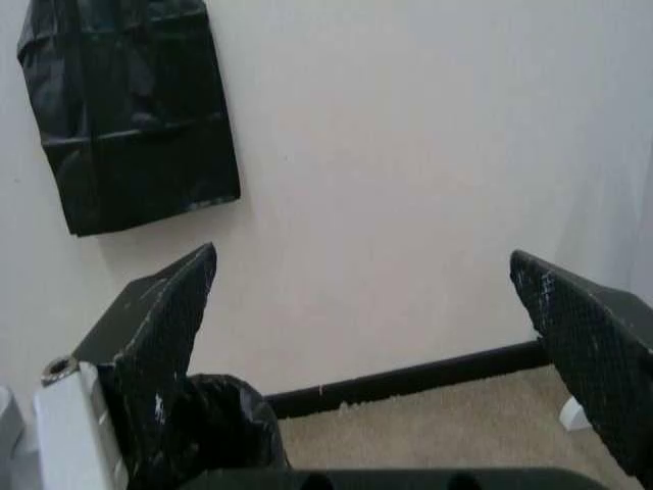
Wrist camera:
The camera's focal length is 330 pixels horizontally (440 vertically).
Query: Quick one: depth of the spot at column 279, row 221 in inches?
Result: 25.2 in.
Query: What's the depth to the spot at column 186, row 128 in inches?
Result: 21.9 in.
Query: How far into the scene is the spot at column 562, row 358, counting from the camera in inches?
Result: 3.7 in.
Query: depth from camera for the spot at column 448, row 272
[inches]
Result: 26.7 in.
